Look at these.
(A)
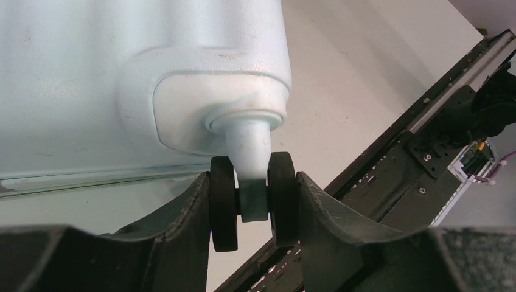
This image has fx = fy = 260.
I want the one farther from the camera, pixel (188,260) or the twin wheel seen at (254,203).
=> the twin wheel seen at (254,203)
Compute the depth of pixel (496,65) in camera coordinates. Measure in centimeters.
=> 52.5cm
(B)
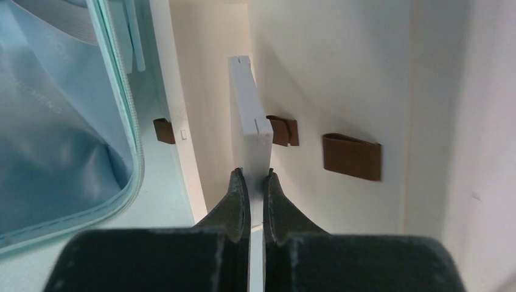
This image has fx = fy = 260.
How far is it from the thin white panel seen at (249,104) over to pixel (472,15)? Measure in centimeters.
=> 9.3cm
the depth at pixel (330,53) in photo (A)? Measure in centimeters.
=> 44.2cm
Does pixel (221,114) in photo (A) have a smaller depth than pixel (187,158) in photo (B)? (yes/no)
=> yes
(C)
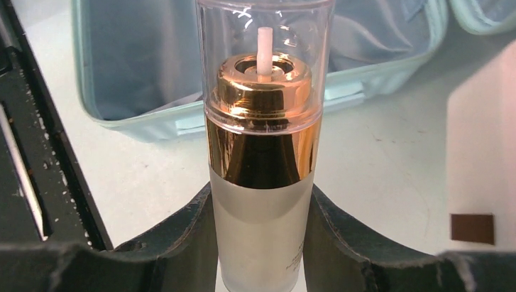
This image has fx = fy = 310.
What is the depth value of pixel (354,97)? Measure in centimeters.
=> 34.8cm
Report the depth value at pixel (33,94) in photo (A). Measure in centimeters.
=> 10.9cm
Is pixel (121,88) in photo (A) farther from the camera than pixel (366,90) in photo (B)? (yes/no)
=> no
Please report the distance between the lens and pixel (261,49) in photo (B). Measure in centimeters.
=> 24.1cm
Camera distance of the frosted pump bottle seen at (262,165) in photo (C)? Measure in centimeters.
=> 8.9cm
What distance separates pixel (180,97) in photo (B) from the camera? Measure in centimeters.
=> 21.0cm
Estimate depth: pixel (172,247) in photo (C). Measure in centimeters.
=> 7.1cm
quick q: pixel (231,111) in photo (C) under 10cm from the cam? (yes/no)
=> yes
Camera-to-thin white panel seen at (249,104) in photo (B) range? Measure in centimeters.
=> 12.4cm
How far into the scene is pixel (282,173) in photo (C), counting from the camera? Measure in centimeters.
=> 9.1cm
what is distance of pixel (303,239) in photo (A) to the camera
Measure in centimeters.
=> 11.8cm
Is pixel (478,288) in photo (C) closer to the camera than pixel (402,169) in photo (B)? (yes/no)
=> yes
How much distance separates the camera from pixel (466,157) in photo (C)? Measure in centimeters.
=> 23.6cm
